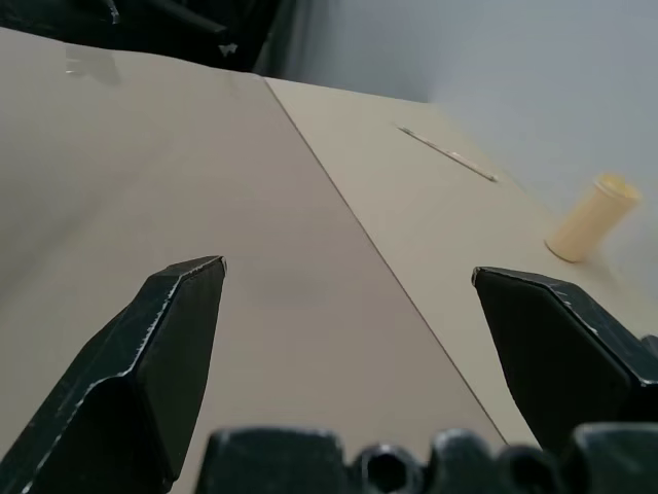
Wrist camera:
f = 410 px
Comparing pixel (x=610, y=330) with pixel (x=102, y=207), the nearer to the camera is pixel (x=610, y=330).
distance from pixel (x=327, y=161) to pixel (x=605, y=353) is roughly 467 millimetres
The distance from the camera to pixel (x=196, y=390) comes out to 78 millimetres.
The image puts pixel (x=327, y=161) at a depth of 510 millimetres.
In this image, the depth of pixel (x=386, y=307) is roughly 355 millimetres.
The distance between the lens and pixel (x=391, y=267) is 397 millimetres.
